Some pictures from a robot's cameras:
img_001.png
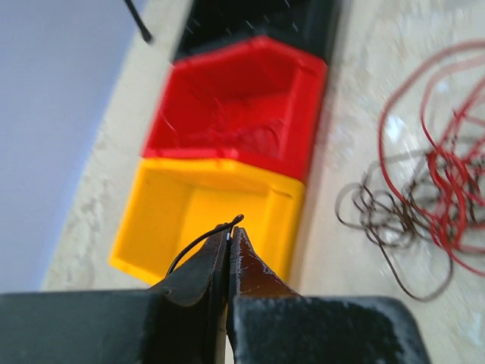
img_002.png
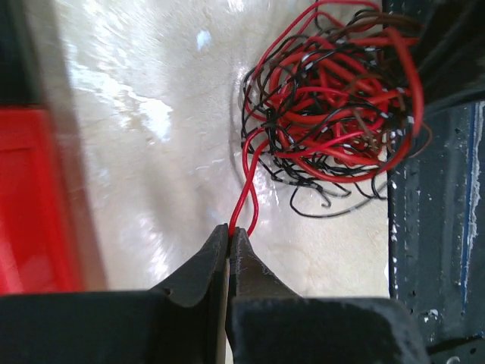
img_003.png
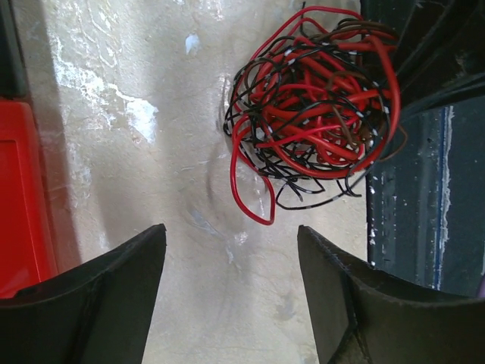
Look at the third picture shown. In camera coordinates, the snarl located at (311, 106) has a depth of 12.8 centimetres.
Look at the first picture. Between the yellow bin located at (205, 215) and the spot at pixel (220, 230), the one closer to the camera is the spot at pixel (220, 230).
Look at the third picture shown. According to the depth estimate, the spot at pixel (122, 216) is 16.7 centimetres from the camera.
